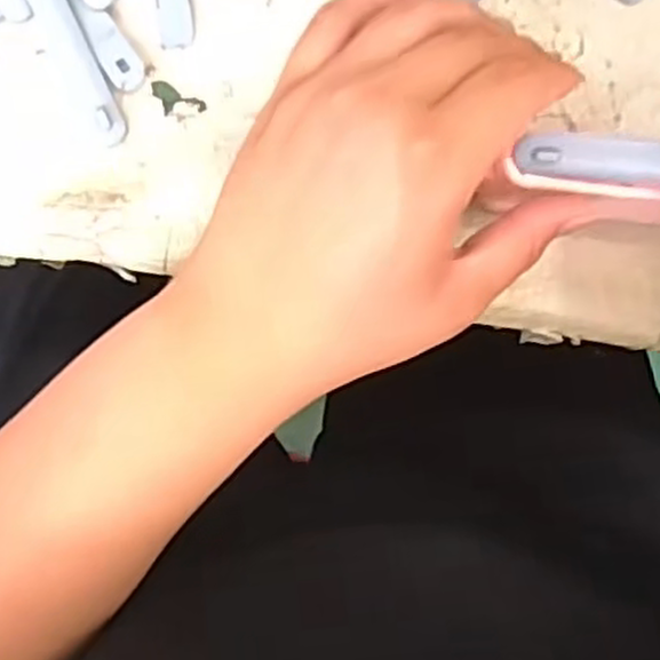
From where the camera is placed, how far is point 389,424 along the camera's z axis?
0.63m

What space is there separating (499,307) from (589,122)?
0.09 m

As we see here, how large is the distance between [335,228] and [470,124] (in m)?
0.05

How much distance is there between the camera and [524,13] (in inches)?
14.84

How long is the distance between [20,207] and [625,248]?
0.26 metres

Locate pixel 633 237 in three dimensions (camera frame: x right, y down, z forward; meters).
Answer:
(0.126, -0.039, 0.372)

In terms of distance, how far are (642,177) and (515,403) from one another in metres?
0.30

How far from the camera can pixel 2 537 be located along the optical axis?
0.917 feet

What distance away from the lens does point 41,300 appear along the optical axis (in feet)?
1.68

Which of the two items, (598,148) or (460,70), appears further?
(598,148)

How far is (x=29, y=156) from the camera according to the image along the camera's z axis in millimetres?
351

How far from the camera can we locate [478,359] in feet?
2.02

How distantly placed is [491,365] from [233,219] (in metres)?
0.36

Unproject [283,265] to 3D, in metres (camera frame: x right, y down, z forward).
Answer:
(-0.015, -0.020, 0.267)

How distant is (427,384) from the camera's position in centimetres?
62.8

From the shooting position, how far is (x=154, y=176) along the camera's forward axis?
13.97 inches

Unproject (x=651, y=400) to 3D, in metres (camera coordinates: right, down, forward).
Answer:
(0.203, 0.044, 0.566)

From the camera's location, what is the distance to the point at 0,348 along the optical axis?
503 mm

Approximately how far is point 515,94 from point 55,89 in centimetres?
19.4
